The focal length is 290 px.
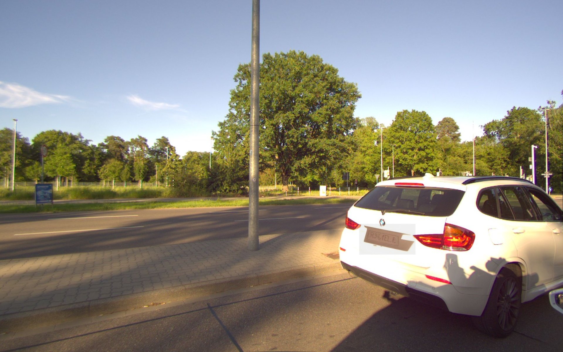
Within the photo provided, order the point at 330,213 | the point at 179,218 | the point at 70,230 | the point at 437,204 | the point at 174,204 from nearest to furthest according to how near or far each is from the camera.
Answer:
the point at 437,204 < the point at 330,213 < the point at 70,230 < the point at 179,218 < the point at 174,204

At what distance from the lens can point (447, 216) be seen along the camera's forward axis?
2.60 meters

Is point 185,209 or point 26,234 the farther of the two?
point 185,209

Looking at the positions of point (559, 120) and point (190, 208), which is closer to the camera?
point (190, 208)

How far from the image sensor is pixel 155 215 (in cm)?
1110

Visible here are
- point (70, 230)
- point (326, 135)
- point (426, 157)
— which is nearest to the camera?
point (70, 230)

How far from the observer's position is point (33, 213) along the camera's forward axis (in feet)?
38.2

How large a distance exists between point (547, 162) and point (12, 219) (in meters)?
83.9

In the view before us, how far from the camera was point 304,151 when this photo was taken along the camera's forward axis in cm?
4537

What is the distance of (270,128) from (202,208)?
23.0 meters

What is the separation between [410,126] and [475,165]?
1805 centimetres

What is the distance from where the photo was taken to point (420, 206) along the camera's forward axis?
2.77 metres

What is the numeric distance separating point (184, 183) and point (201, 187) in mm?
1728

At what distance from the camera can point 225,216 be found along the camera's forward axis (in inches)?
437

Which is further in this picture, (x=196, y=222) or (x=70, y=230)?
(x=196, y=222)

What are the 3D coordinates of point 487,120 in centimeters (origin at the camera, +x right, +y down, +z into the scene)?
(5579, -1527, 7906)

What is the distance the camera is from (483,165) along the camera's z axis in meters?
69.7

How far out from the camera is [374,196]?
10.4 feet

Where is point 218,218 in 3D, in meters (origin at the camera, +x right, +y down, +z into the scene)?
(-2.32, 1.38, 10.28)

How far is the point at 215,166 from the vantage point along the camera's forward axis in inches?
1044

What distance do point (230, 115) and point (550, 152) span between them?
57544 millimetres

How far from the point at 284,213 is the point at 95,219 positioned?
6.72m

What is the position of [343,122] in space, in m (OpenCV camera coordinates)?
(8.15, -7.29, 39.46)
